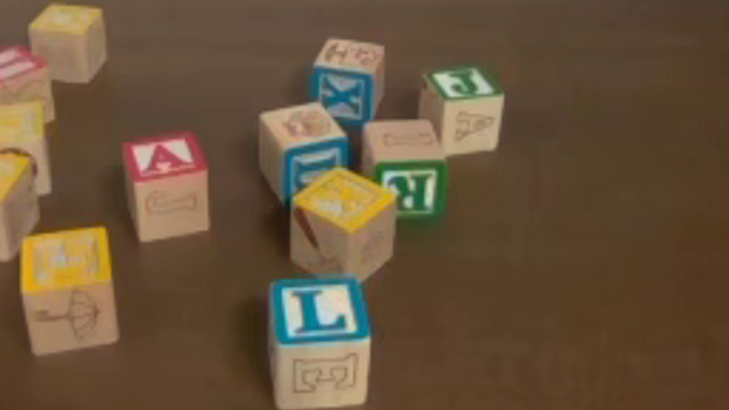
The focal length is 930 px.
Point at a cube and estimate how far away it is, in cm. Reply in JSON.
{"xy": [166, 177], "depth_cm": 37.0}
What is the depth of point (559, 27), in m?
0.56
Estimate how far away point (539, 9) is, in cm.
58.4
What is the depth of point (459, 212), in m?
0.40
